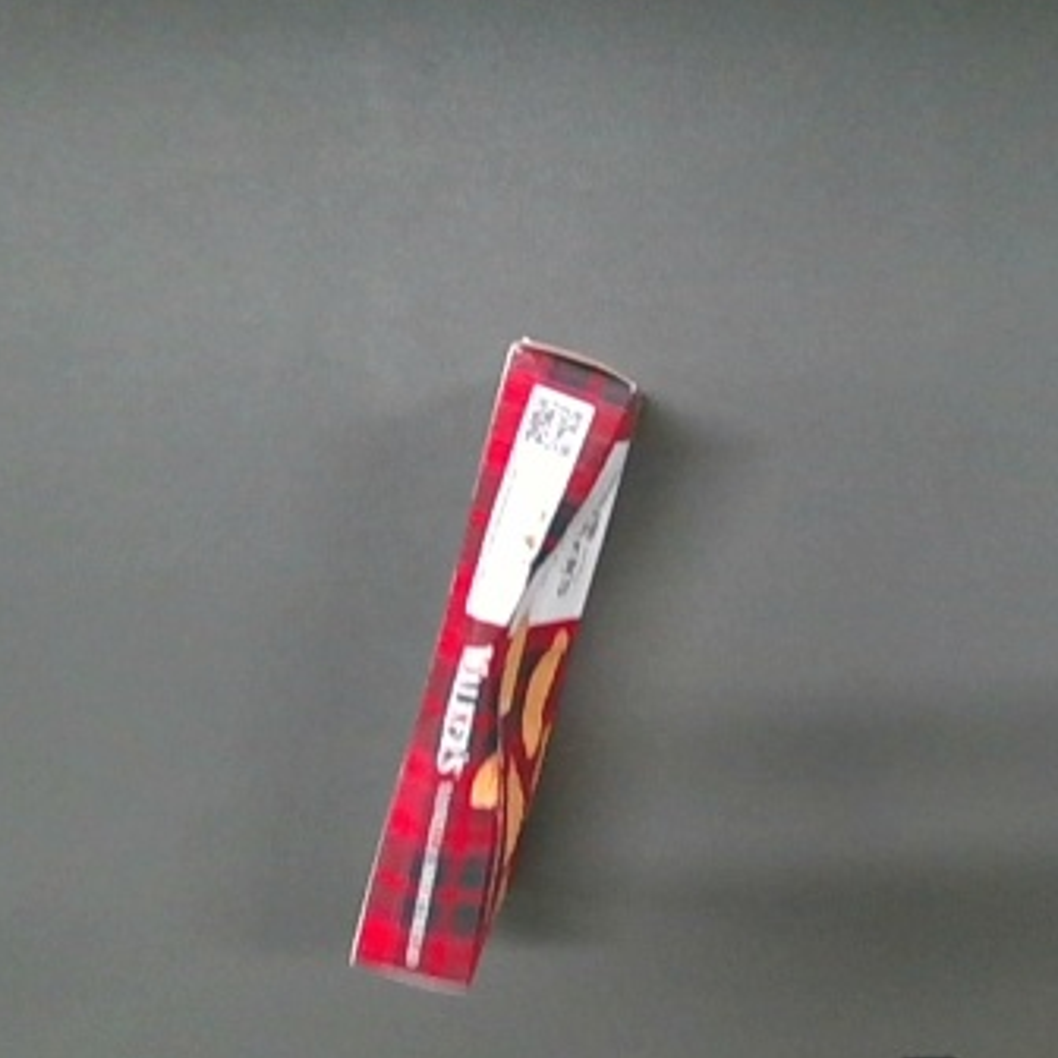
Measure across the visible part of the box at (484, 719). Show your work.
Actual size ≈ 20.8 cm
Endpoints: (416, 979), (580, 358)
Apparent size = √((580 − 416)² + (979 − 358)²) = 642 px
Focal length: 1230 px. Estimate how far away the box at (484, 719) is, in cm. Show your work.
Depth = focal length × actual size / apparent size = 1230 × 20.8 / 642 = 39.9 cm
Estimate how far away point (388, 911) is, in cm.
40.5
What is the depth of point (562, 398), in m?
0.368
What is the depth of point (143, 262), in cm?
46.6
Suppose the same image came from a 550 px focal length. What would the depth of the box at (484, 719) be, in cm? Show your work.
Depth = focal length × actual size / apparent size = 550 × 20.8 / 642 = 17.8 cm
